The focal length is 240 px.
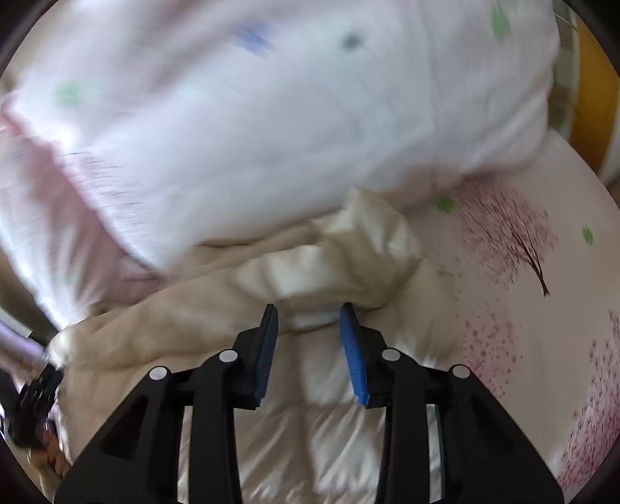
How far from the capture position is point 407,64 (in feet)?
0.255

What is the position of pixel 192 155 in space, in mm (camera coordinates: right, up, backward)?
(-69, 60, -125)

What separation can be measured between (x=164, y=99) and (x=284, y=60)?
68mm

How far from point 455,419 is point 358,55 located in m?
0.143

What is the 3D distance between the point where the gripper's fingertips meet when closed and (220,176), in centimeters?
10.2

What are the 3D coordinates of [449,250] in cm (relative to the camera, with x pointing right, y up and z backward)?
(12.1, 0.4, -17.7)

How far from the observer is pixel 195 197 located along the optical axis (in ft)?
0.494

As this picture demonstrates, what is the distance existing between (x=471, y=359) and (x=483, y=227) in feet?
0.391

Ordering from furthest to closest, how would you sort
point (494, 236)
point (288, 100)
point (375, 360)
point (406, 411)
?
1. point (494, 236)
2. point (288, 100)
3. point (375, 360)
4. point (406, 411)

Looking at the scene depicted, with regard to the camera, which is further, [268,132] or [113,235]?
[113,235]

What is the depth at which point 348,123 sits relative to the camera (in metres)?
0.109

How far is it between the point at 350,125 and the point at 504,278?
16.6 cm

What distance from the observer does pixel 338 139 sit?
0.117m

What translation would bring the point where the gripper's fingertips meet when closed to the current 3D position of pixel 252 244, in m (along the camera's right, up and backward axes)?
(-0.042, 0.044, -0.048)

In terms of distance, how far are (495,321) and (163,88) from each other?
261 millimetres

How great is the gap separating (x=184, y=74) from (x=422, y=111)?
12.5 cm

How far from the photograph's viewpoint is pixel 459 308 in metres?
0.150

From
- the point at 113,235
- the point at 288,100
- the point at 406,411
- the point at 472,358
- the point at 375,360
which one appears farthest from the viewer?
the point at 113,235

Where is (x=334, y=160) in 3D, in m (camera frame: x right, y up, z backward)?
(0.016, 0.054, -0.128)

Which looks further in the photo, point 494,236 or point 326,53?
point 494,236

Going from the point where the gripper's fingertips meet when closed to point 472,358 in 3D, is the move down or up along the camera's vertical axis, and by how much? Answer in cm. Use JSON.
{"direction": "down", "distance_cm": 3.6}

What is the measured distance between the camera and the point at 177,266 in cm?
21.2

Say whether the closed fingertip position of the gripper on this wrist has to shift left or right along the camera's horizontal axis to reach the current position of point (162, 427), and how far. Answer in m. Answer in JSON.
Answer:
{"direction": "left", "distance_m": 0.043}

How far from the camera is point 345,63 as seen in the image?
0.082m

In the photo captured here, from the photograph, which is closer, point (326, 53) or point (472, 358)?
point (326, 53)

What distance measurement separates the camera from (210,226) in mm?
171

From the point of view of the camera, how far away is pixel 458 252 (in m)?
0.173
